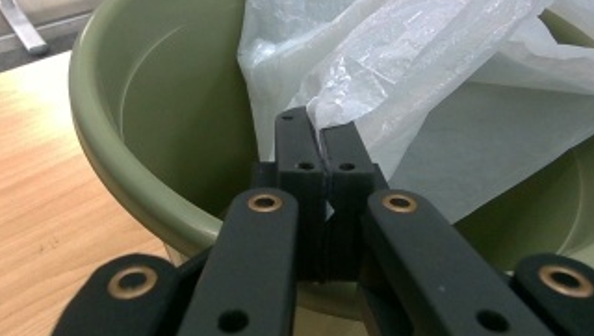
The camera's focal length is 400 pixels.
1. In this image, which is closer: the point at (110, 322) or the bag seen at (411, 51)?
The point at (110, 322)
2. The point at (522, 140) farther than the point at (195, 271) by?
Around 8.9 cm
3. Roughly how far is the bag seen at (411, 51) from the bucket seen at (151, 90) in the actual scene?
Around 12.8 cm
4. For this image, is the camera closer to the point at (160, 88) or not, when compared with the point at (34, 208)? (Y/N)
Y
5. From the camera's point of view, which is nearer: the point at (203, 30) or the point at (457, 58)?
The point at (457, 58)
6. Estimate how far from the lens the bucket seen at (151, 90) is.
Around 19.4 cm
